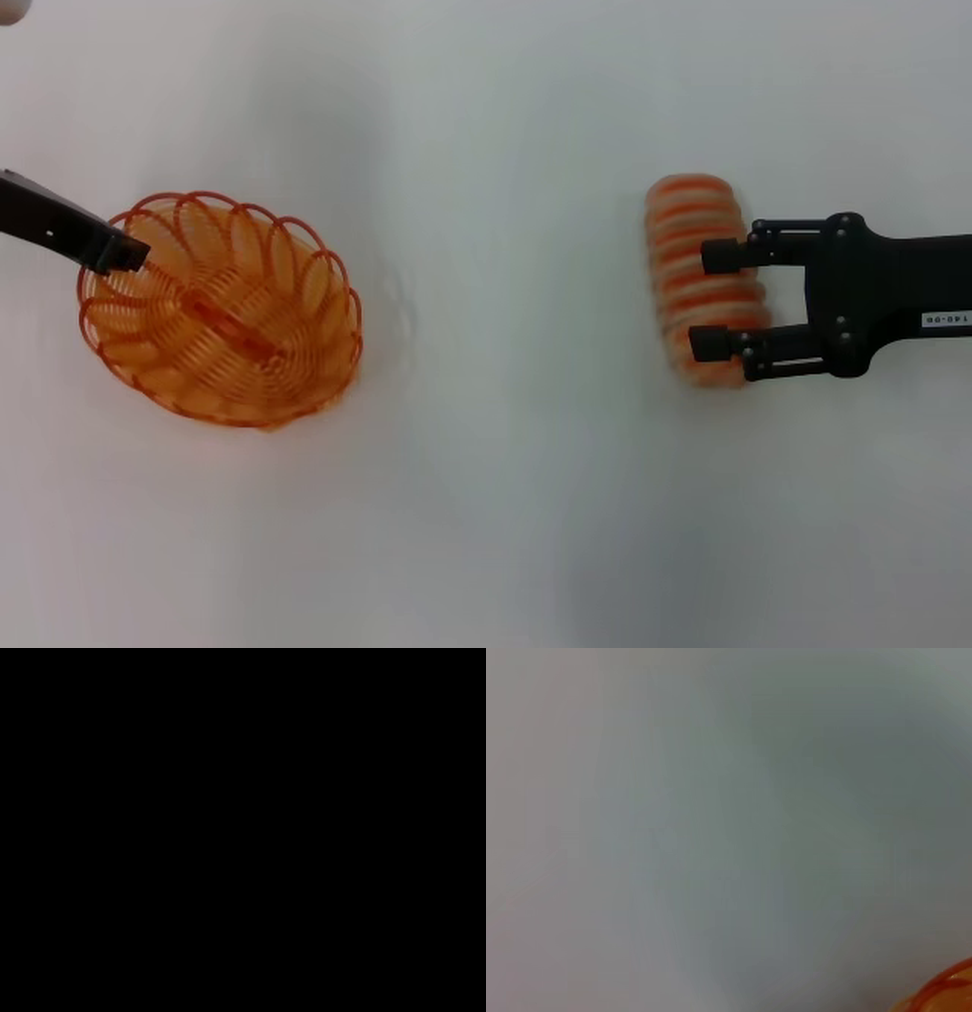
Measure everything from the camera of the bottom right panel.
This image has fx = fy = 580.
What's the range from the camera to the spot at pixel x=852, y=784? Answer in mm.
It's about 254 millimetres away.
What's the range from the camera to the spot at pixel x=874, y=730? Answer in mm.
It's about 266 millimetres away.
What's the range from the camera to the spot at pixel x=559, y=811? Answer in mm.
It's about 244 millimetres away.
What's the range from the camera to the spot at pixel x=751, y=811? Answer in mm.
It's about 247 millimetres away.
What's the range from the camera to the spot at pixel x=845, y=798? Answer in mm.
It's about 250 millimetres away.
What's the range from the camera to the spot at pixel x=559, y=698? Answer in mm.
It's about 268 millimetres away.
